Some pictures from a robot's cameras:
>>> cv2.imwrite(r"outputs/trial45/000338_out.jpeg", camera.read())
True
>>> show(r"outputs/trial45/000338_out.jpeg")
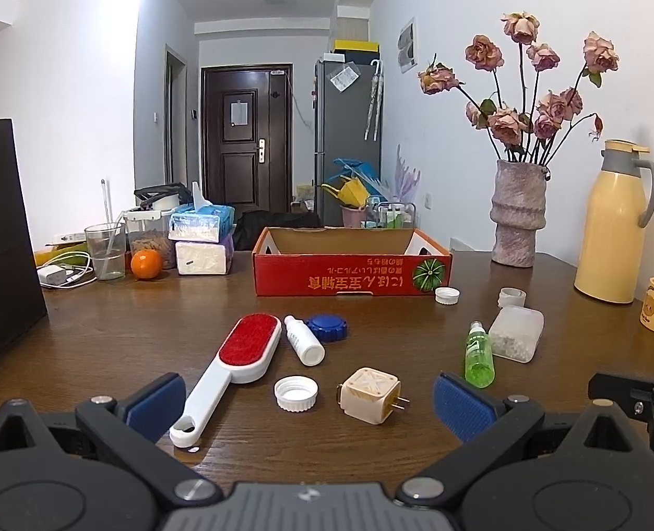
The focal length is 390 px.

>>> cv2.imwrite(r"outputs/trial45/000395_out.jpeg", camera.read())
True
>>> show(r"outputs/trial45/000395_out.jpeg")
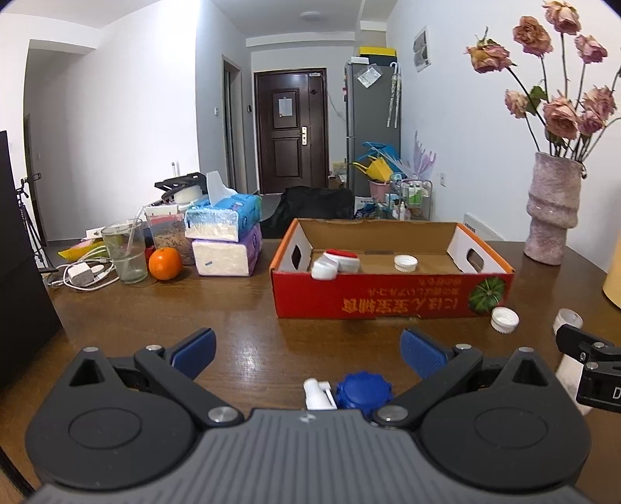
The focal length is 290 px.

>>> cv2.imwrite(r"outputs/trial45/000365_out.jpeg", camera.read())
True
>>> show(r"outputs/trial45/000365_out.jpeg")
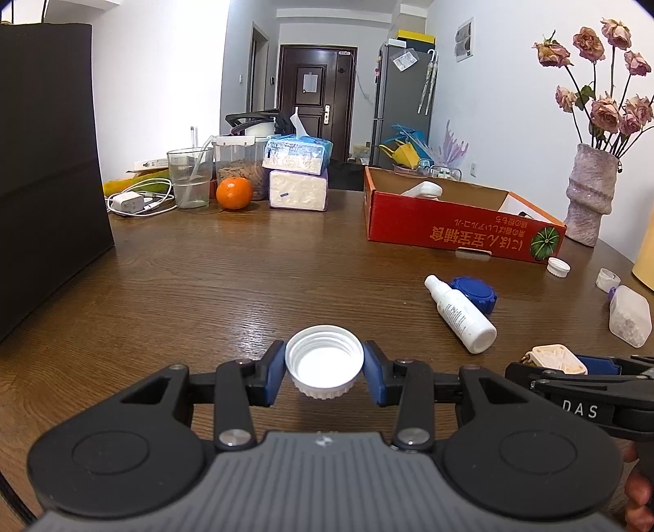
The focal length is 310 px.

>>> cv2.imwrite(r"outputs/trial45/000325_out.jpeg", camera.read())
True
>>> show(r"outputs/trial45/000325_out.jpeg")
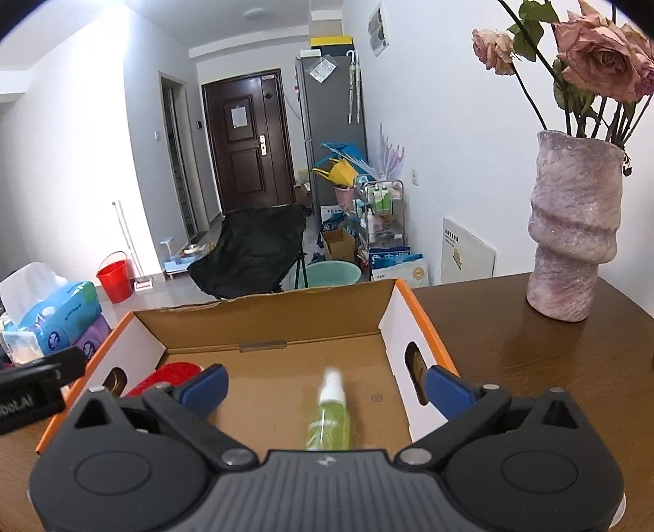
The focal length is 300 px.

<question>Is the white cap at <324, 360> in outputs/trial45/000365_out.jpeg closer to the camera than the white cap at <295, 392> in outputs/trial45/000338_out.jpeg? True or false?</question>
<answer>true</answer>
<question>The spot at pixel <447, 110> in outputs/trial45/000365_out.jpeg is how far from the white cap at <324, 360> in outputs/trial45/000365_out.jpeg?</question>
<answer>2738 millimeters</answer>
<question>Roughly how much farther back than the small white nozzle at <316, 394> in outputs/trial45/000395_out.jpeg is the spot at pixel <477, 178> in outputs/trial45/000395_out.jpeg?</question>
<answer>1055 millimeters</answer>
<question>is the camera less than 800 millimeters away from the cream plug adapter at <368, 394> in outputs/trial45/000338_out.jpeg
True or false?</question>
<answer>true</answer>
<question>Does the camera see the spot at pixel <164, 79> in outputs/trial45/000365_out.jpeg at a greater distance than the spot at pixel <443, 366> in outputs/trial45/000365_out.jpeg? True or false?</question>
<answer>true</answer>
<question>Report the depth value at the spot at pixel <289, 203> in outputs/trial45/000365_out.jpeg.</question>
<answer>520 millimeters</answer>
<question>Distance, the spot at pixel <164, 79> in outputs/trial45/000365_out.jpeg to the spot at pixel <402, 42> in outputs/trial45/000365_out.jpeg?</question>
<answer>2347 millimeters</answer>
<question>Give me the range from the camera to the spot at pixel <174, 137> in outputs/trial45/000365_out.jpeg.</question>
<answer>2420 millimeters</answer>
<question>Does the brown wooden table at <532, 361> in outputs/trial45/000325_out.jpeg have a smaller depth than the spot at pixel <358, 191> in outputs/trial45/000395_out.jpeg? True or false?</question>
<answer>true</answer>
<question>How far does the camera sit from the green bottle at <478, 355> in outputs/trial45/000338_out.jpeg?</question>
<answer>396 millimeters</answer>
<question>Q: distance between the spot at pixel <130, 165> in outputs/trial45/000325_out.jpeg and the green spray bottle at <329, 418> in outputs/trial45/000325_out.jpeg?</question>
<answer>2652 millimeters</answer>
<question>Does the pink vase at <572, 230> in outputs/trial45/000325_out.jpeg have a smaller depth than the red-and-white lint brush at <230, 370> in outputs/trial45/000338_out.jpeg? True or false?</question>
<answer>true</answer>
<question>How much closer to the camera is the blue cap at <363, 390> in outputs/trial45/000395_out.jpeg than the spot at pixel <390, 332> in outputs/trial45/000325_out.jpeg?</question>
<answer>79 millimeters</answer>
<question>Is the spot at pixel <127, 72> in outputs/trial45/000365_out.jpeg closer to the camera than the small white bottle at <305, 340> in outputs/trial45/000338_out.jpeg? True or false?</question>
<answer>false</answer>
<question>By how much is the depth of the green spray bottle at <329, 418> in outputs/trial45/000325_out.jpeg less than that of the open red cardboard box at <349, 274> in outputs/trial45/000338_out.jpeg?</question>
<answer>409 millimeters</answer>
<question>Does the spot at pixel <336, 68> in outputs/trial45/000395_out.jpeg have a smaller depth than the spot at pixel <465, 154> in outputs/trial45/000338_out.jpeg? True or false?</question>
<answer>false</answer>
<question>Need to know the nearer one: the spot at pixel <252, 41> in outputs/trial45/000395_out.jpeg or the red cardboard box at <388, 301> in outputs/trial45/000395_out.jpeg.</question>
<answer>the red cardboard box at <388, 301> in outputs/trial45/000395_out.jpeg</answer>
